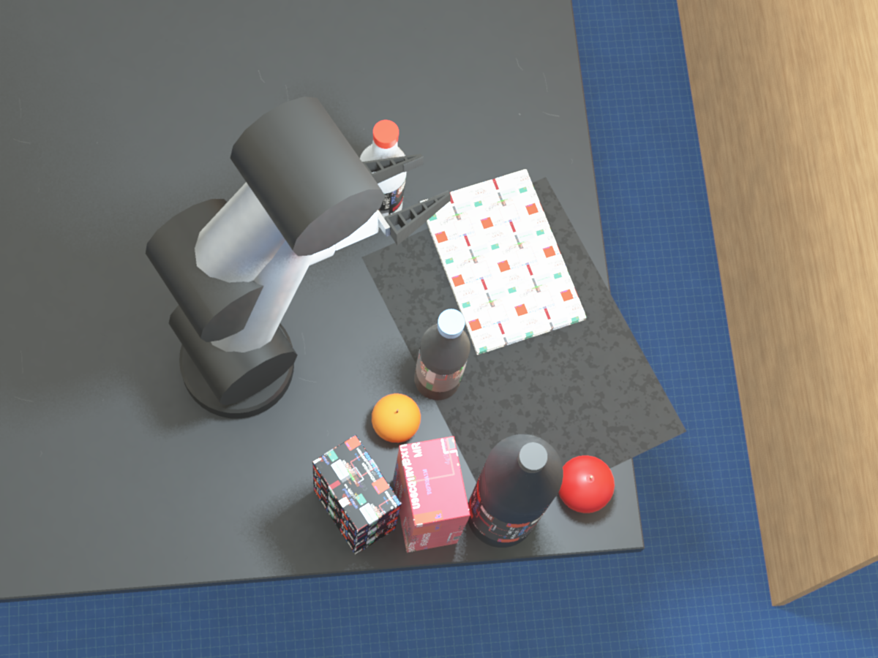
What is the distance between the camera and the bottle at (514, 490) (feet)? Just the number.
5.4
What is the distance between the camera and the box at (355, 494) (feet)? Just the number.
5.7
What is the distance between the camera and the spot at pixel (606, 213) (feet)? Just the number.
9.1
